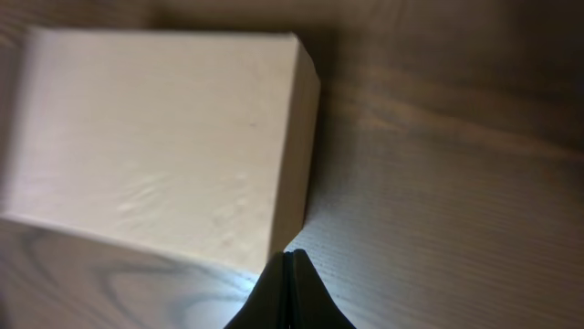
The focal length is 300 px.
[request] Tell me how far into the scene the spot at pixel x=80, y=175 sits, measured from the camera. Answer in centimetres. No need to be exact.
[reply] Depth: 19 centimetres.
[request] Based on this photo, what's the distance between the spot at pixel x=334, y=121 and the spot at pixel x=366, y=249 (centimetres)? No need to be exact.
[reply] approx 11 centimetres
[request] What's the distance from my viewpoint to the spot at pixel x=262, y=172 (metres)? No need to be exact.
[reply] Estimated at 0.16 metres.
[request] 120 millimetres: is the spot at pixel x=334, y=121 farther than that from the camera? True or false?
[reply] True.
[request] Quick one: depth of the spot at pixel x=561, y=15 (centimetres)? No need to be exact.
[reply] Approximately 22 centimetres.
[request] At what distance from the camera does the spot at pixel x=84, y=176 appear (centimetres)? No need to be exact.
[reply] I'd estimate 19 centimetres.
